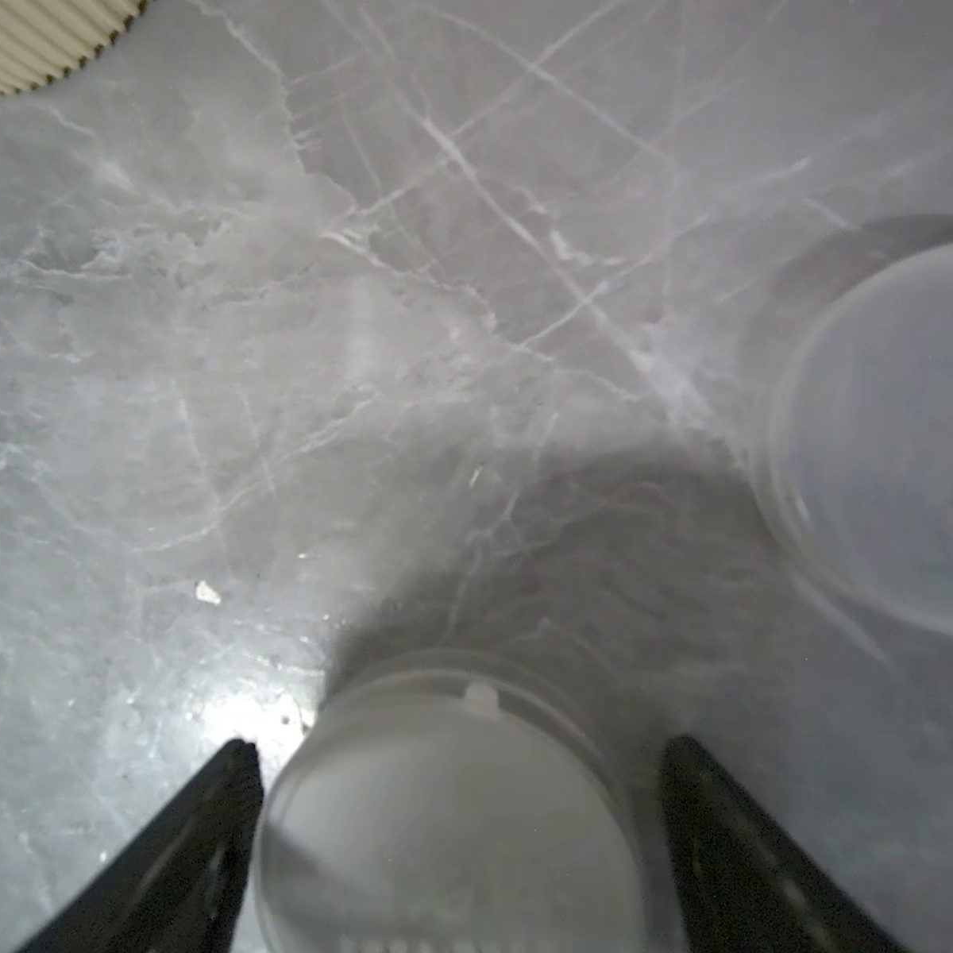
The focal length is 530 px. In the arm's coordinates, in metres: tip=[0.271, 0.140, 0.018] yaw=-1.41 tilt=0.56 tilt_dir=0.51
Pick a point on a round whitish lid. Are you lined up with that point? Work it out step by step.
Round whitish lid: at (450, 824)
Going straight down, the gripper lands at: (447, 768)
Offset right in the picture ≈ 0.004 m
Offset up in the picture ≈ 0.002 m
Picture right, in the arm's axes = (cos(yaw), sin(yaw)) = (cos(-1.41), sin(-1.41)) = (0.160, -0.987)
Picture up, in the arm's axes = (-sin(yaw), cos(yaw)) = (0.987, 0.160)
Move = offset right × picture right + offset up × picture up = 0.004 × (0.160, -0.987) + 0.002 × (0.987, 0.160) = (0.003, -0.004) m
Target = tip + move = (0.271, 0.140) + (0.003, -0.004) = (0.274, 0.136) m
Length of the move = √(0.003² + (-0.004)²) = 0.005 m
Lined up (within 0.02 m)? 0.005 < 0.02, so yes
